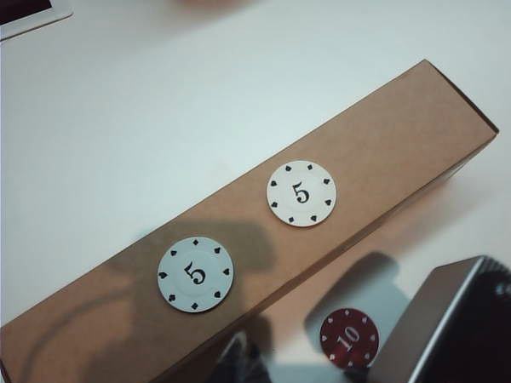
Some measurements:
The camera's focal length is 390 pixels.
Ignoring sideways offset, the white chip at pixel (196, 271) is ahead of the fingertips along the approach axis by 0.09 m.
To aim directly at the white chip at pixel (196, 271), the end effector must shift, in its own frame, down.
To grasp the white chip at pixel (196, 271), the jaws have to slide left.
